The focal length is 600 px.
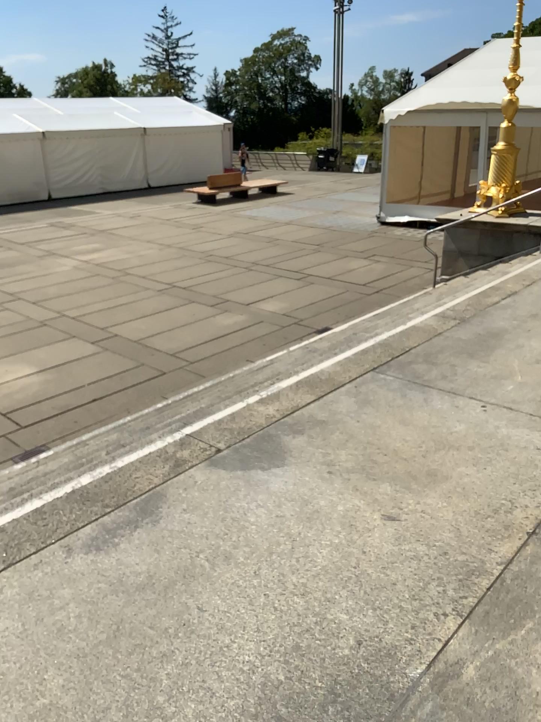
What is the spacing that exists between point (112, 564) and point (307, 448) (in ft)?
3.66

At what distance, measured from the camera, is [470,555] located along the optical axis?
2.22 metres

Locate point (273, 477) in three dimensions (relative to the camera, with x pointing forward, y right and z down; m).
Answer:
(2.75, 0.02, 0.56)

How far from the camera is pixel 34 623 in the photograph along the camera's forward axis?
1972 mm

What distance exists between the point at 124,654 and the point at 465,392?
2444 mm

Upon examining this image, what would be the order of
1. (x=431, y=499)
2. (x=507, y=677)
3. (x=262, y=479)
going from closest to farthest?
(x=507, y=677), (x=431, y=499), (x=262, y=479)

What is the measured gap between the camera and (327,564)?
2.19m

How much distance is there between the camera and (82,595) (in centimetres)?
209

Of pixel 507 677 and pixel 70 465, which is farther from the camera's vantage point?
pixel 70 465

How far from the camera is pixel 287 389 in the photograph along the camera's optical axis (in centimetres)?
360

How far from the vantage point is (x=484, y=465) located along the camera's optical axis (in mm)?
2789

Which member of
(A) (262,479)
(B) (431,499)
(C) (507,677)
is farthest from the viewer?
(A) (262,479)

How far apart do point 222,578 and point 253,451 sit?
2.95 feet

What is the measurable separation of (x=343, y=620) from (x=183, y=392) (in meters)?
1.95

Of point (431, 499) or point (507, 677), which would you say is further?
point (431, 499)

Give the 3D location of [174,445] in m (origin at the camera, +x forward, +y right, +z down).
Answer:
(3.04, -0.48, 0.47)

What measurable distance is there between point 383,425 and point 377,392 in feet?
1.40

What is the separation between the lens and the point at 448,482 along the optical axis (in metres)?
2.67

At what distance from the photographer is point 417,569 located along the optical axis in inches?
85.0

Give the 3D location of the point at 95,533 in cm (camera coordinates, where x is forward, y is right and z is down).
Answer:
(241, -69, 72)

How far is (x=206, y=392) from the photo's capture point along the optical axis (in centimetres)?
362

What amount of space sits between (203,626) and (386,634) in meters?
0.58
